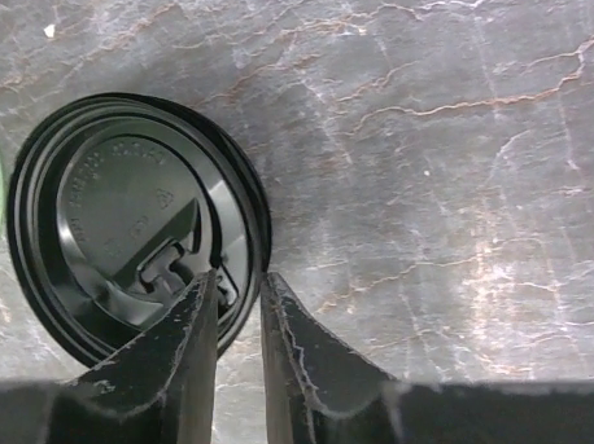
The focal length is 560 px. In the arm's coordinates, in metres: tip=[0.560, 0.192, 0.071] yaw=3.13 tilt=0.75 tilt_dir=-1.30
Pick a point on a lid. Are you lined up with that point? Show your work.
Lid: pixel (131, 219)
Going straight down, the gripper lands at: (274, 245)
Gap right in the image ≈ -0.045 m
Gap up in the image ≈ 0.010 m
Image right, in the arm's axes = (cos(yaw), sin(yaw)) = (cos(3.13), sin(3.13)) = (-1.000, 0.012)
Image up, in the arm's axes = (-sin(yaw), cos(yaw)) = (-0.012, -1.000)
Move = gap right × image right + gap up × image up = -0.045 × (-1.000, 0.012) + 0.010 × (-0.012, -1.000) = (0.045, -0.011) m
Goal = tip + move = (0.560, 0.192) + (0.045, -0.011) = (0.605, 0.181) m
Length of the move = √(0.045² + (-0.011)²) = 0.046 m
Lined up (within 0.02 m)? 0.046 ≥ 0.02, so no
